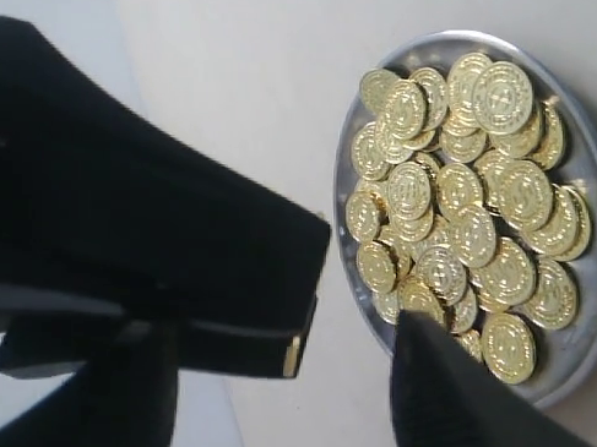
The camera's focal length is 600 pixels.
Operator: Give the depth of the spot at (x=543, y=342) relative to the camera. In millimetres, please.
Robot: 298 millimetres
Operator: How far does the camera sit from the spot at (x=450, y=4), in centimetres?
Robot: 32.0 centimetres
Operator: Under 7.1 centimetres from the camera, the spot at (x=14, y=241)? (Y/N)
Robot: N
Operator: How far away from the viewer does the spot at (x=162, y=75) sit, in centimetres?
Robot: 73.8 centimetres
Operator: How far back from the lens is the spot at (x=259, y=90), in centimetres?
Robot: 52.3 centimetres
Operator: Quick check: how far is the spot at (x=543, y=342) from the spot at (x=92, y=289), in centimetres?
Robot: 25.1 centimetres
